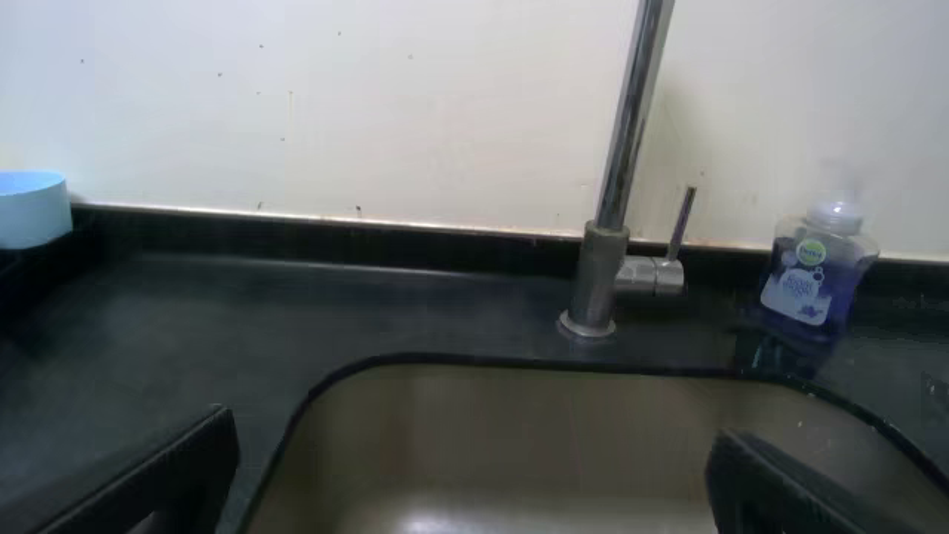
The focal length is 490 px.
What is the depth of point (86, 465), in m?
0.273
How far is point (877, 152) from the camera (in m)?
0.469
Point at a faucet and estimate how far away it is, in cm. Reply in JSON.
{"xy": [611, 272], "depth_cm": 39.7}
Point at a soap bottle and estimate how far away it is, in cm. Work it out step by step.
Location: (825, 254)
Opposite edges: (800, 338), (838, 200)
Apparent size = √((838 − 800)² + (338 − 200)²) = 143 px
Physical size ≈ 12.6 cm
Depth = focal length × physical size ÷ apparent size = 490 × 12.6 ÷ 143 = 43.2 cm
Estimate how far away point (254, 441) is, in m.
0.289
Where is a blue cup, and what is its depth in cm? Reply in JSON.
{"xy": [34, 198], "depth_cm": 40.2}
